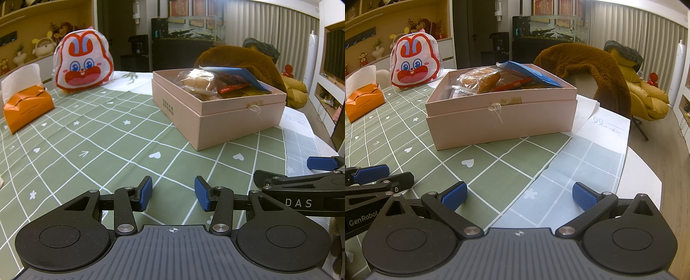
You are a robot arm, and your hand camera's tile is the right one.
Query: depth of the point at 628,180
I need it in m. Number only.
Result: 0.161
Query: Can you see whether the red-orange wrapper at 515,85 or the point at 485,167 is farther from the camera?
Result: red-orange wrapper at 515,85
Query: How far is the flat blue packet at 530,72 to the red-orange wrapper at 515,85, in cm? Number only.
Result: 3.5
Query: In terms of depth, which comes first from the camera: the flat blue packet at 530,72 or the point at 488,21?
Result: flat blue packet at 530,72
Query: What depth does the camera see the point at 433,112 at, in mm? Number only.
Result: 170
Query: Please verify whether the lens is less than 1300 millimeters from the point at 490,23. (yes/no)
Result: no
